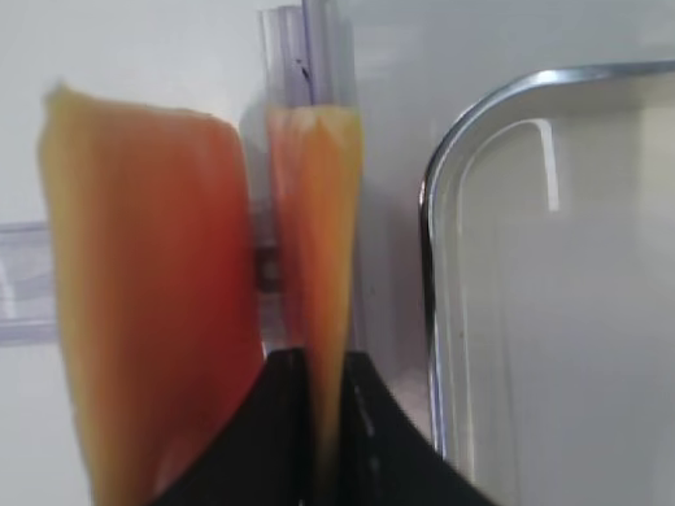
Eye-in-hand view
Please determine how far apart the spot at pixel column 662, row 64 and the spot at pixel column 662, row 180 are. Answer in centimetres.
It comes to 2.9 cm.
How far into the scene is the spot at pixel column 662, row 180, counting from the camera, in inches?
Roughly 6.5 in.
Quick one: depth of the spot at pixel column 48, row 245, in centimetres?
That's 18.1 cm.
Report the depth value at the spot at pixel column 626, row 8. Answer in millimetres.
Somewhere near 154 mm.
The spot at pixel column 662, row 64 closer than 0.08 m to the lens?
no
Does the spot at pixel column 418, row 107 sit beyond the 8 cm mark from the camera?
yes
